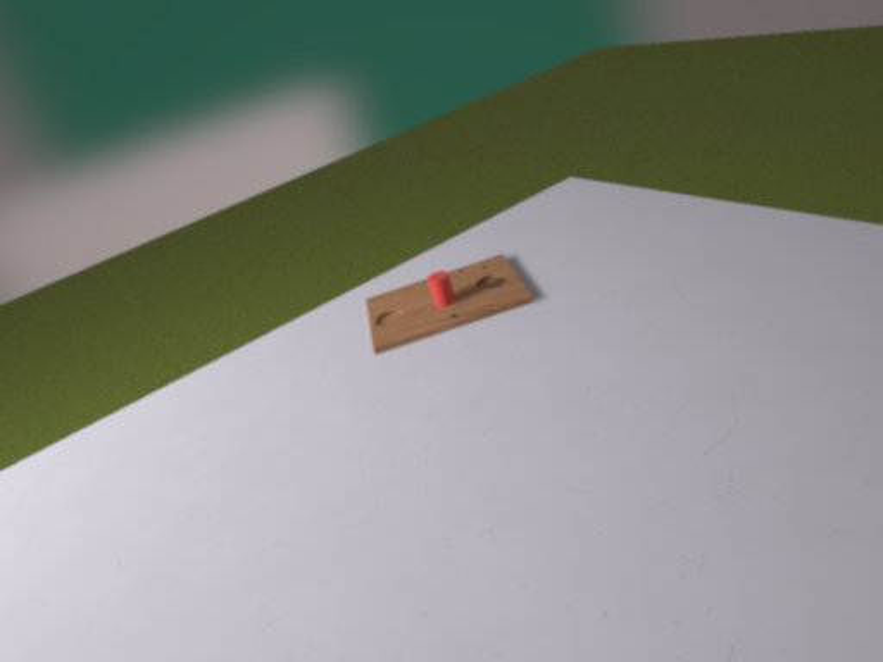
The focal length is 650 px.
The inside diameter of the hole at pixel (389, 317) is 35 millimeters.
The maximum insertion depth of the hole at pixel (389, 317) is 4 millimeters.
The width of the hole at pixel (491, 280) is 38 millimeters.
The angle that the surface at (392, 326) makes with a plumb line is 85°.
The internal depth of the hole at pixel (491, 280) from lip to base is 7 millimeters.
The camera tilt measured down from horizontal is 29°.
